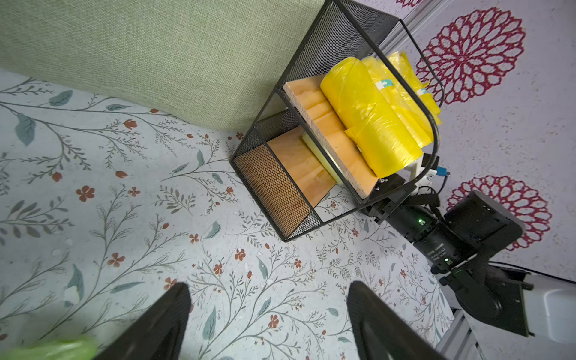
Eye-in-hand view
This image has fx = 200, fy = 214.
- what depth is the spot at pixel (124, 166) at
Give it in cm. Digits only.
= 25.5
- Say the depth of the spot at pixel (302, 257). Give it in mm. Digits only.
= 339
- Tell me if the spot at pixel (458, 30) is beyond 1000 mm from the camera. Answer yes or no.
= no
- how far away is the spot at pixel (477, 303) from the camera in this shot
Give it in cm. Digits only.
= 27.0
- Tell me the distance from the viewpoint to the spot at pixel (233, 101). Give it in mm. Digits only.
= 278
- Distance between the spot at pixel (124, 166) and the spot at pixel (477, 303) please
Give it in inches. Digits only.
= 19.4
